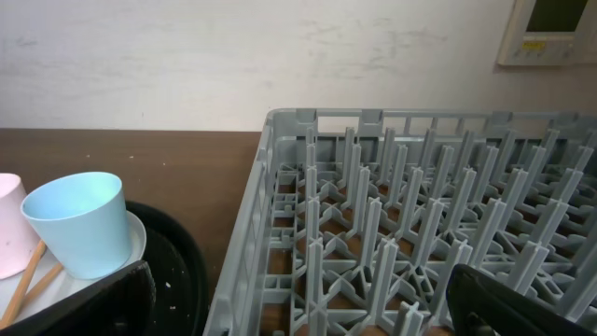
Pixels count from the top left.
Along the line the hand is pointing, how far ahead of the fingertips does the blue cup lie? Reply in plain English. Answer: The approach depth from the fingertips to the blue cup is about 0.141 metres.
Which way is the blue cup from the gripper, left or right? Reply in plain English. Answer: With respect to the fingers, the blue cup is located on the left.
